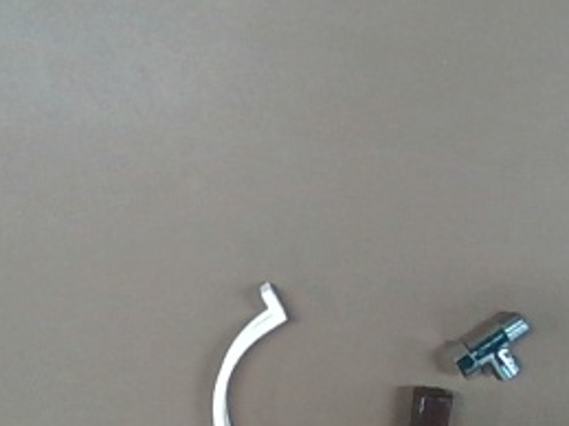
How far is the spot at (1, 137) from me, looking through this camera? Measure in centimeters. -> 62.1 cm
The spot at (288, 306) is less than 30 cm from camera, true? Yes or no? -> no
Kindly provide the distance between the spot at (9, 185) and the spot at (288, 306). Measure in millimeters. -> 222 mm
